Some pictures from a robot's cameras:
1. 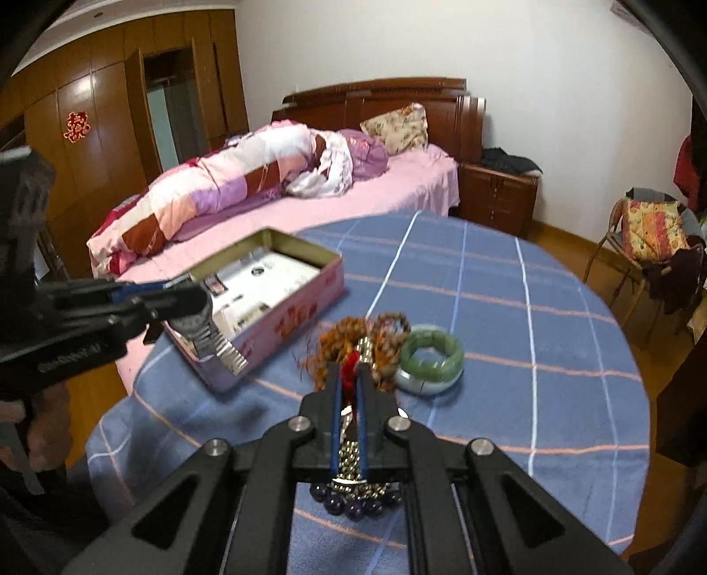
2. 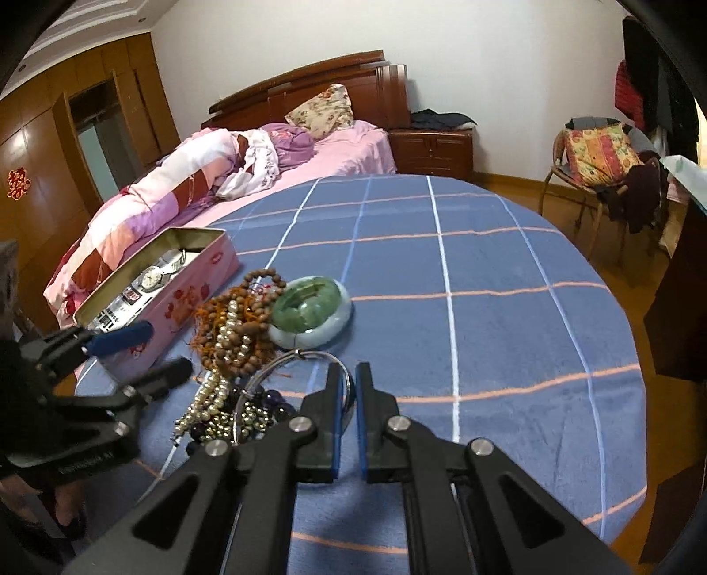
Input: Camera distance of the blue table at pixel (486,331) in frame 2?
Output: ~17.0 centimeters
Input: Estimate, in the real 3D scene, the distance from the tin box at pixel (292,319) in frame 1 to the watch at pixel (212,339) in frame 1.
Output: ~10.4 centimeters
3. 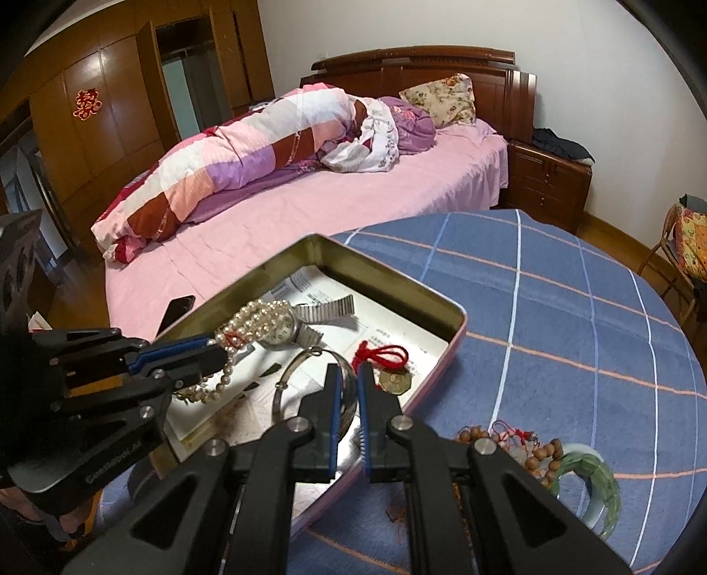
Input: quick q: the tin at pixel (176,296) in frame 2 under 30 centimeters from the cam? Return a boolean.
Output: True
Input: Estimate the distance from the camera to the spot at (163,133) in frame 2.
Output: ~219.2 centimeters
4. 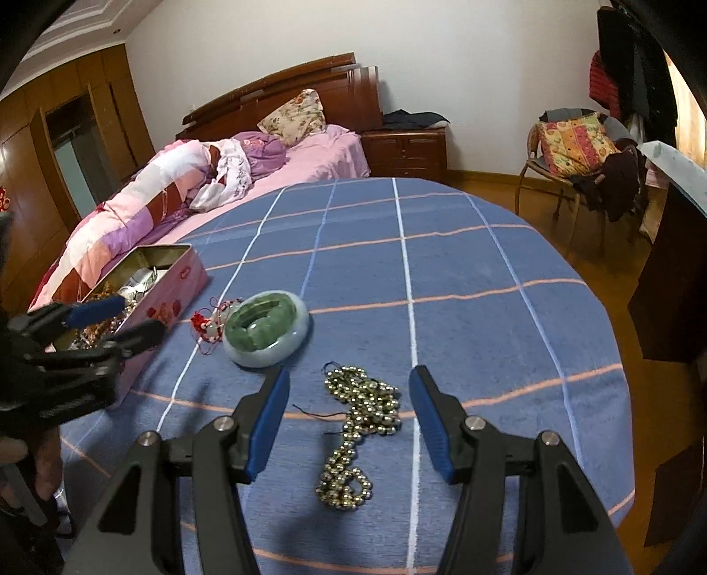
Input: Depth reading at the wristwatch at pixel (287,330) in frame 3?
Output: ~19.8 centimeters
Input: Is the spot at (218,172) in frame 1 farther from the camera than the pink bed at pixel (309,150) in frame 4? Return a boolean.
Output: False
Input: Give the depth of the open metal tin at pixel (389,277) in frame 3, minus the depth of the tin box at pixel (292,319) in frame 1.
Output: -6.8 centimeters
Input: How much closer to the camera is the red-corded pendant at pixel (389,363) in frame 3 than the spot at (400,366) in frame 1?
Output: 3.5 centimeters
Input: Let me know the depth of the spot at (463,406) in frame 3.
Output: ~16.2 centimeters
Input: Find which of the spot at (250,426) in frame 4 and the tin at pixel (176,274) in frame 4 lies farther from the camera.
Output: The tin at pixel (176,274) in frame 4
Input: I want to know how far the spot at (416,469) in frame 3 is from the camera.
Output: ~5.9 centimeters
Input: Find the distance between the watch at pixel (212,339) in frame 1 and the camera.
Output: ~17.2 centimeters
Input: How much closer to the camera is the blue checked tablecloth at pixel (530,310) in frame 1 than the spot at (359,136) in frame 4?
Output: 123.1 centimeters
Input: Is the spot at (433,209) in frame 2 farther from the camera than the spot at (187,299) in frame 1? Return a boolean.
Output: True
